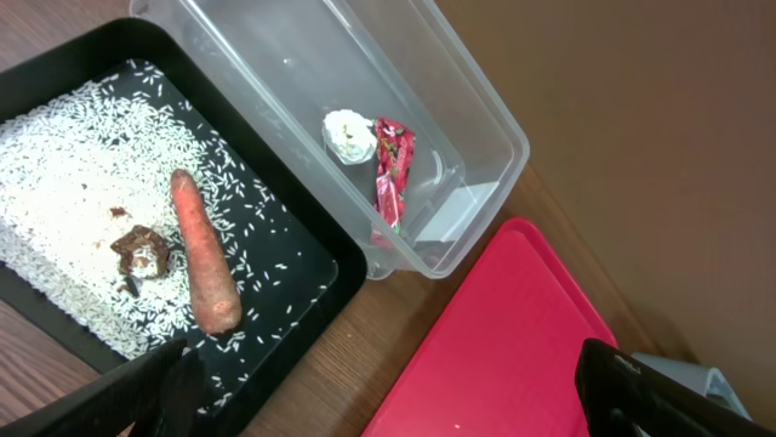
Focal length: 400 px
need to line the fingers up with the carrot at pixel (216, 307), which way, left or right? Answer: Left.
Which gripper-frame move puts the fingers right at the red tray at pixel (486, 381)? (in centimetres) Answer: Right: 11.2 cm, down: 28.8 cm, forward: 24.9 cm.
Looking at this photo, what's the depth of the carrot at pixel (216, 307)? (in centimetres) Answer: ~28.3 cm.
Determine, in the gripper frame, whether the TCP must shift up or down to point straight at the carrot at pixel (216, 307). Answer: Down.
